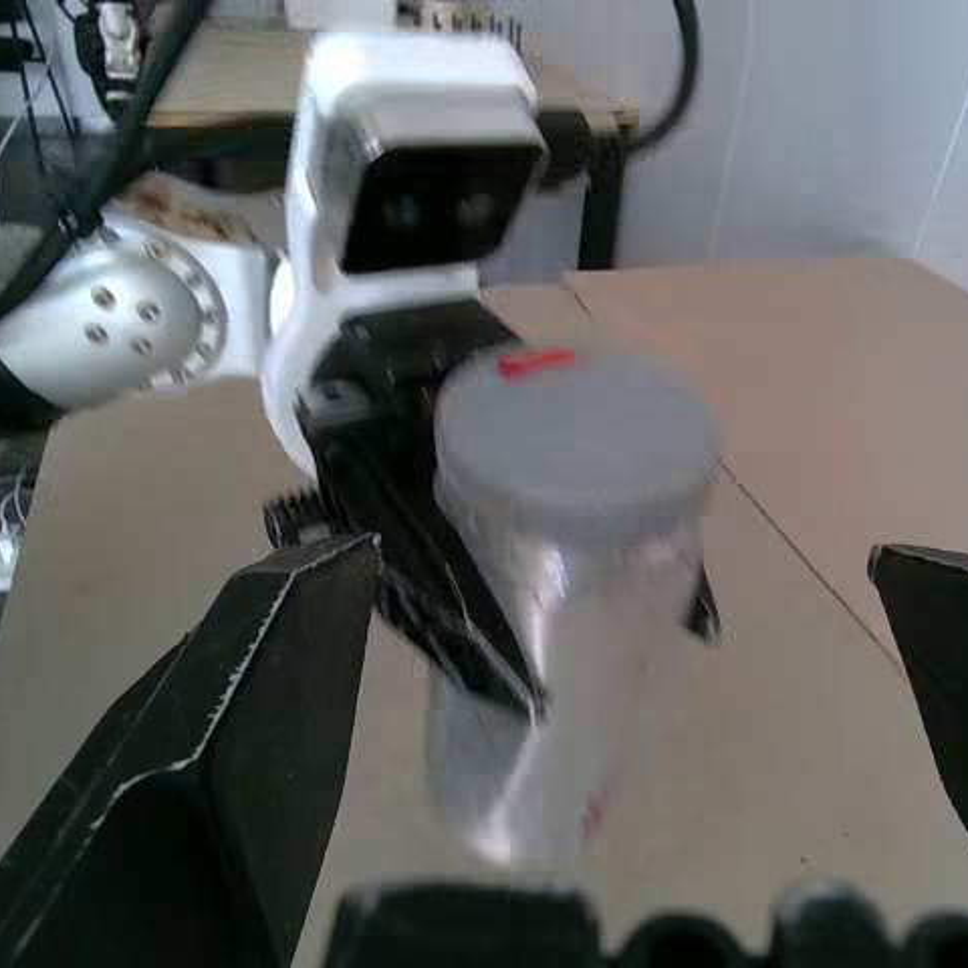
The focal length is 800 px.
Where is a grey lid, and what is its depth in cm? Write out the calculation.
Pixel: (571, 472)
Endpoints: (439, 417), (717, 464)
Size in pixels = √((717 − 439)² + (464 − 417)²) = 282 px
Physical size ≈ 4.7 cm
Depth = focal length × physical size / size in pixels = 800 × 4.7 / 282 = 13.3 cm
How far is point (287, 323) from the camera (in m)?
0.208
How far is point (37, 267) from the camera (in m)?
0.226
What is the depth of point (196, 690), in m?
0.063
